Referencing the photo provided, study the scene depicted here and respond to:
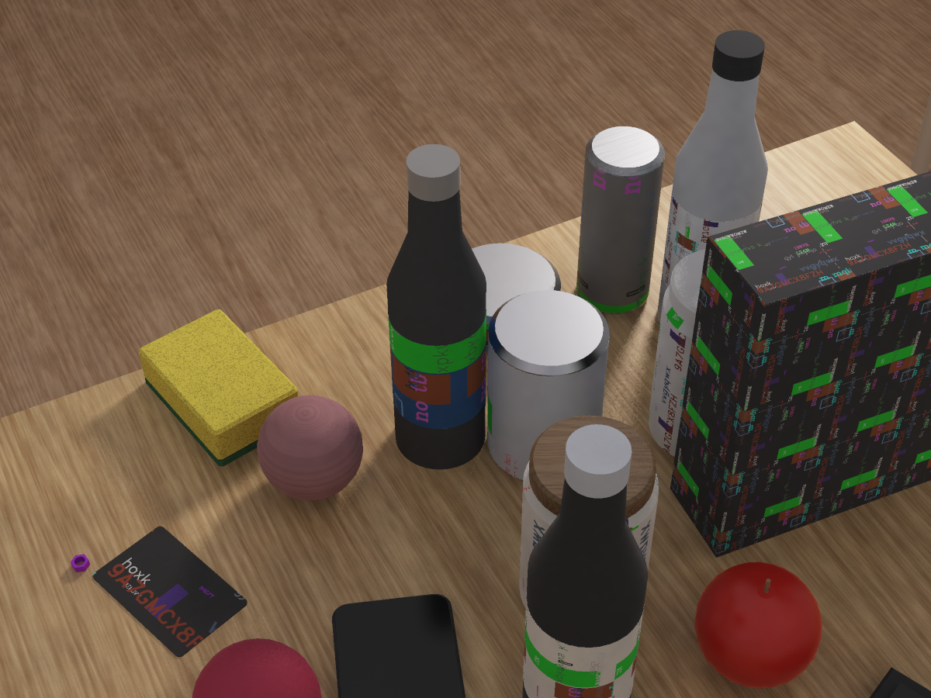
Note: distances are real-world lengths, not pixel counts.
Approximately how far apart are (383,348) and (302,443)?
0.158 metres

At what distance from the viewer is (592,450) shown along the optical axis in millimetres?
666

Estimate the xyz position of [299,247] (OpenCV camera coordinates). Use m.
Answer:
(-0.275, -0.168, 2.428)

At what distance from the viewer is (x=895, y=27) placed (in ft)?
9.440

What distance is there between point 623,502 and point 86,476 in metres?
0.422

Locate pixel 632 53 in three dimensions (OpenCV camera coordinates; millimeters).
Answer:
(321, -569, 2820)

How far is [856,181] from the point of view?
45.93 inches

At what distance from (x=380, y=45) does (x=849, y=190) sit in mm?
1808

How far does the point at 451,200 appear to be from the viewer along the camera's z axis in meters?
0.823

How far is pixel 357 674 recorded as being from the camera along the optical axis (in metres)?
0.842

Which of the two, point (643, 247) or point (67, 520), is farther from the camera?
point (643, 247)

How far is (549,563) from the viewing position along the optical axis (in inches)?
28.01

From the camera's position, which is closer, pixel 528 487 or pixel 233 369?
pixel 528 487

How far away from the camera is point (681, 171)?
0.953m

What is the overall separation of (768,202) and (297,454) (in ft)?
1.509

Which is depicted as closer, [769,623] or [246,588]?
[769,623]

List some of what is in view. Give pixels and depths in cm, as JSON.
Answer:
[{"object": "can", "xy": [541, 371], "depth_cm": 87.3}, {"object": "nut", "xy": [77, 560], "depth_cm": 90.7}]

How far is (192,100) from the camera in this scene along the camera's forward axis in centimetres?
271.9
